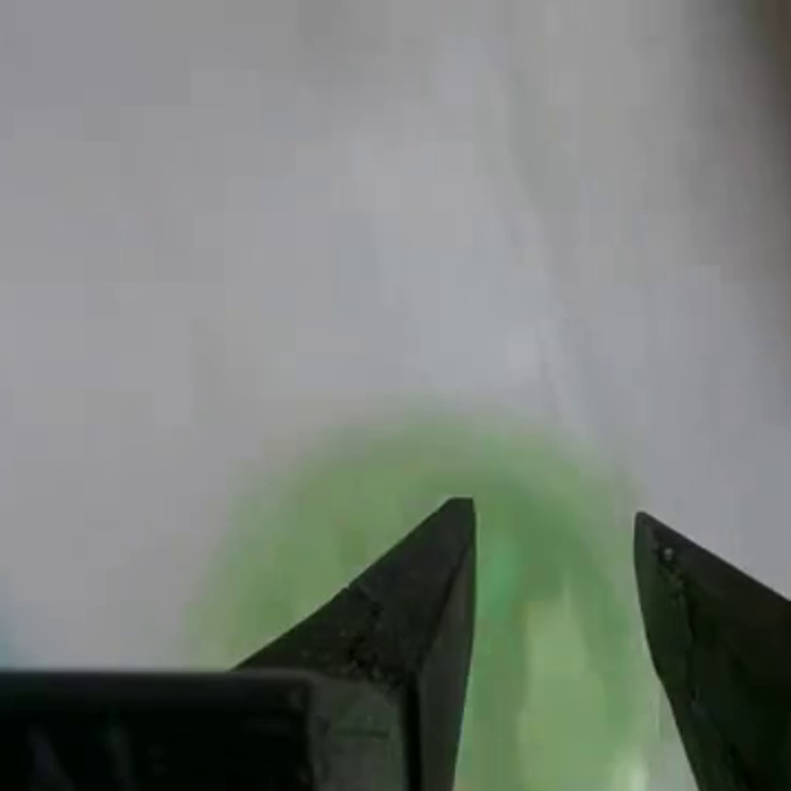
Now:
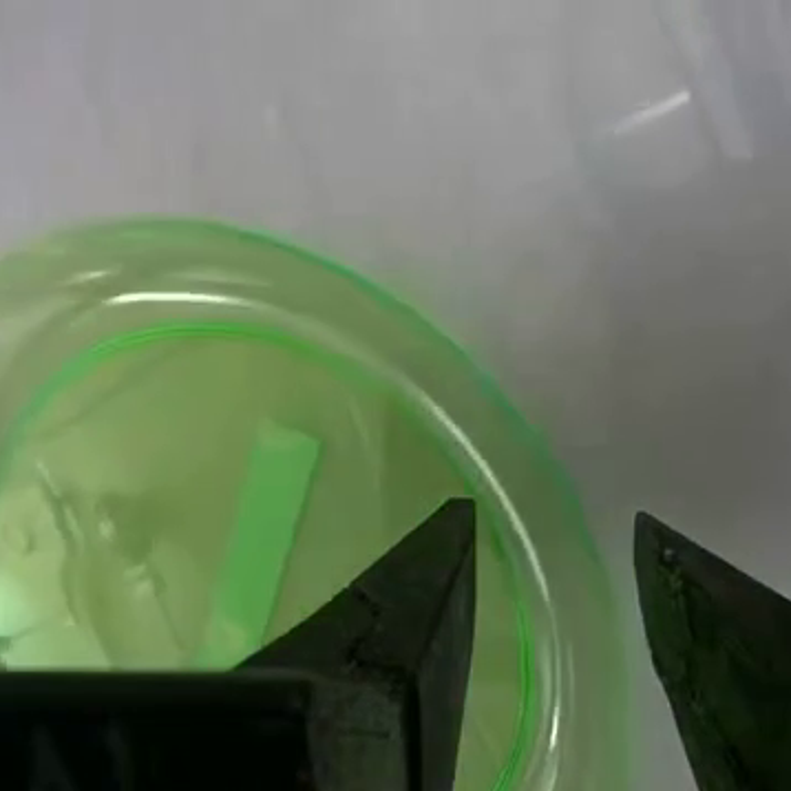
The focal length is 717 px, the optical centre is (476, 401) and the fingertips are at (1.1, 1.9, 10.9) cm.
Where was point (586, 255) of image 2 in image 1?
[688, 481]
